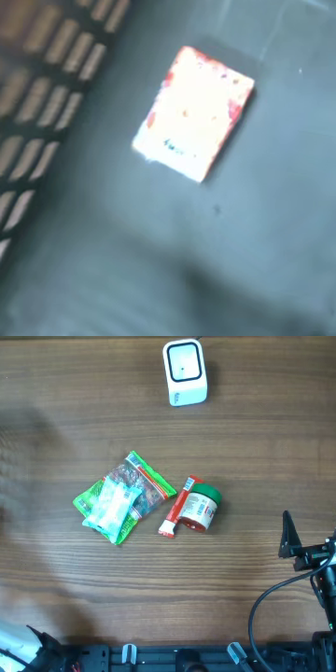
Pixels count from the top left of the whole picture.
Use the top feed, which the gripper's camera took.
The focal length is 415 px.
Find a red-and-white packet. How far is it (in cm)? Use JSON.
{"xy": [195, 112], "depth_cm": 24.4}
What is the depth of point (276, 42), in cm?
29.0
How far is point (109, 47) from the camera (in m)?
0.29
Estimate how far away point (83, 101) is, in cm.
28.9
